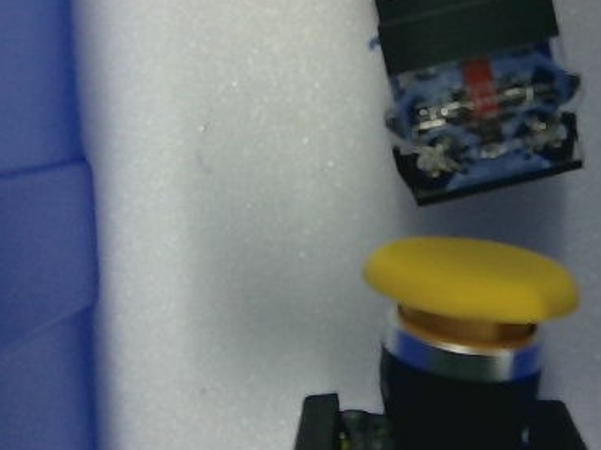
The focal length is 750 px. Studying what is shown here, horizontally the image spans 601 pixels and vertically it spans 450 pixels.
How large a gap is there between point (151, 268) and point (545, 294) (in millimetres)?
93

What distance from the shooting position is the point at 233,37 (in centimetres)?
16.7

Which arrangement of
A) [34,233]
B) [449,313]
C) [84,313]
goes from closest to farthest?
[449,313] < [34,233] < [84,313]

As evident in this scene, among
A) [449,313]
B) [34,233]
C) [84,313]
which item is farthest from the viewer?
[84,313]

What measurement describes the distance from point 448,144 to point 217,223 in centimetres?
6.2

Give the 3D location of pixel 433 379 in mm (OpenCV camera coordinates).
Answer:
(23, 26, 128)

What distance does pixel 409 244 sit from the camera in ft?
0.48

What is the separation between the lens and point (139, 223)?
17.8 cm

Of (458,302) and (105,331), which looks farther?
(105,331)

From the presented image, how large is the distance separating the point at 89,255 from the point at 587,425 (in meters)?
0.12

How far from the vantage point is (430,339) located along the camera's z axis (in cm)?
12.9

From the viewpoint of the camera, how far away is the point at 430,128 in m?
0.14

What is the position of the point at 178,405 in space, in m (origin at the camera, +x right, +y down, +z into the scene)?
(-0.028, 0.042, 0.184)

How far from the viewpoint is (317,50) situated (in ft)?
0.54

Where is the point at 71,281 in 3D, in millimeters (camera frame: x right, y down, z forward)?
(-49, 12, 169)

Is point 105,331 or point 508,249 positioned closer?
point 508,249

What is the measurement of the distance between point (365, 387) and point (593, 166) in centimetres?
7.4

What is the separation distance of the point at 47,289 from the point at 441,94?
0.290ft

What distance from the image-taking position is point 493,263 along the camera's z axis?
13.6 centimetres

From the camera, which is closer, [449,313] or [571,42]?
[449,313]

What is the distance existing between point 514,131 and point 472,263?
0.085 feet

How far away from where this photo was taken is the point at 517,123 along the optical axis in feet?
0.44

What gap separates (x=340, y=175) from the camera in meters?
0.17
